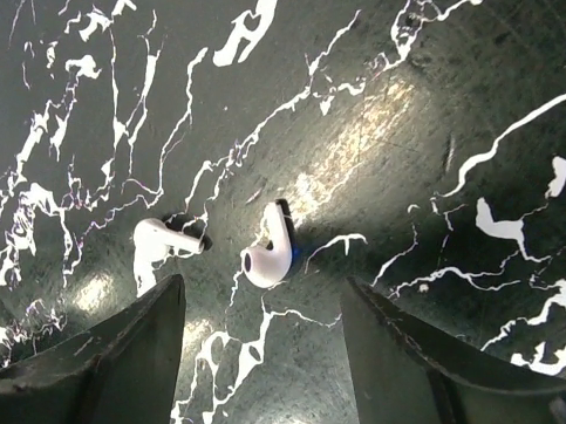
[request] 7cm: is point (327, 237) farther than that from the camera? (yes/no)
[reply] yes
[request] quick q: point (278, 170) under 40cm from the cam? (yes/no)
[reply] yes
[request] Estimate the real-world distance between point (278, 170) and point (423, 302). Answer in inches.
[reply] Estimated: 2.7in.
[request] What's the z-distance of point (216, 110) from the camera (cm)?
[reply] Maybe 18.1cm.
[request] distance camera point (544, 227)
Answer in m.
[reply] Maybe 0.135m.
